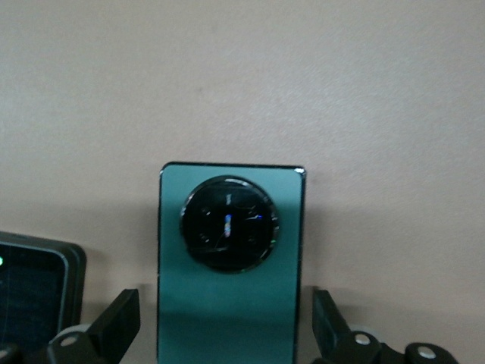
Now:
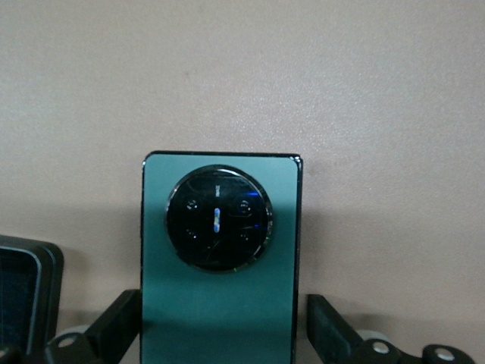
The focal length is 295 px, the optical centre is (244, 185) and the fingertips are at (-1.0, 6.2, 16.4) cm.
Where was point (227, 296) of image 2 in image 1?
[236, 293]
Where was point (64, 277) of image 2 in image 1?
[86, 275]
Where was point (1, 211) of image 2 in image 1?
[30, 215]
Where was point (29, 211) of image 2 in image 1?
[55, 214]
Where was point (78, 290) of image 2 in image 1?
[99, 286]
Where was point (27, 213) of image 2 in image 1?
[53, 216]
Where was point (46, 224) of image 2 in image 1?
[70, 226]
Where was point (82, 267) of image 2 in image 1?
[103, 265]
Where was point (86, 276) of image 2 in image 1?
[106, 274]
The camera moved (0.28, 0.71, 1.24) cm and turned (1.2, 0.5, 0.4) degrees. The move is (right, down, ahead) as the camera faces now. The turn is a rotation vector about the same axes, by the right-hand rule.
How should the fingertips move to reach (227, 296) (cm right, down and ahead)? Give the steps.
Same point in image 1: (236, 293)
Lens distortion: small
Corrected for the turn = (236, 293) rotated by (-1.2, -0.5, -0.4) degrees = (234, 300)
Disparity in x = 234 − 227 = 7 px, too small to triangulate
Depth by eye ≈ 12.7 cm
Right of the camera = (x − centre x) × depth ÷ focal length = (227 − 244) × 12.7 ÷ 295 = -0.7 cm
Down from the camera = (y − centre y) × depth ÷ focal length = (296 − 185) × 12.7 ÷ 295 = 4.8 cm
From the fingertips = (right, down, depth) − fingertips = (-0.7, 4.8, 12.7) − (-1.0, 6.2, 16.4) = (0.3, -1.4, -3.7) cm
Would the fingertips close on that exact spot? maybe
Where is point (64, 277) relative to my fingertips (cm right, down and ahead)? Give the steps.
Same point in image 1: (86, 275)
Lens distortion: small, but the point shifts too little to triangulate reliably
Depth by eye ≈ 14.5 cm
Right of the camera ≈ -9.0 cm
Down from the camera ≈ 4.6 cm
From the fingertips = (right, down, depth) − fingertips = (-9.0, 4.6, 14.5) − (-1.0, 6.2, 16.4) = (-8.0, -1.6, -1.9) cm
Would the fingertips close on that exact spot? no
